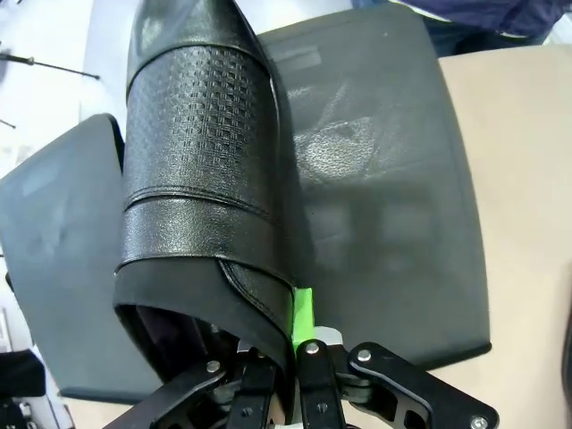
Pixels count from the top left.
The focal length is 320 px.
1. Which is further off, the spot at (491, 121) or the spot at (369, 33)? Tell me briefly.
Looks like the spot at (491, 121).
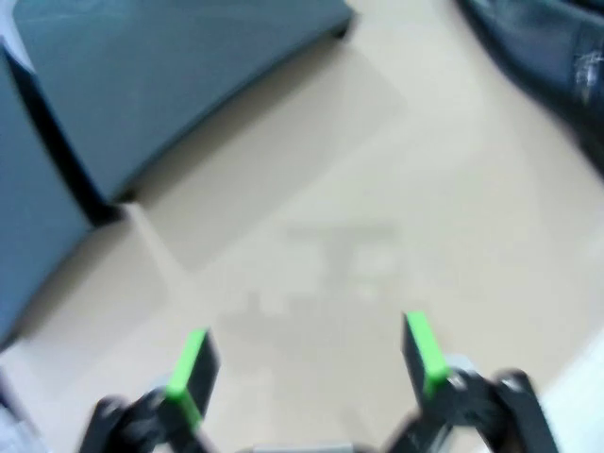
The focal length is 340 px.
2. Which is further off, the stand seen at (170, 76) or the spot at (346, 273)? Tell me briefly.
Looks like the spot at (346, 273).
